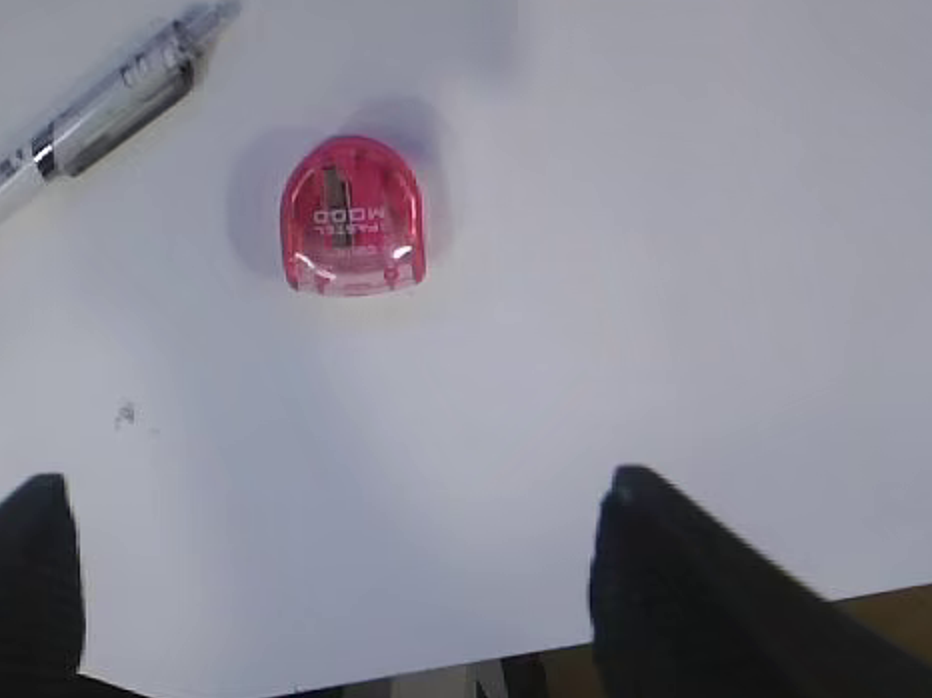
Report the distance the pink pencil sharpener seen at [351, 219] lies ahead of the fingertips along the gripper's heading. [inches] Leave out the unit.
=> 5.1
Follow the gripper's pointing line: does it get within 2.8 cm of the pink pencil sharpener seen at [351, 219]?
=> Yes.
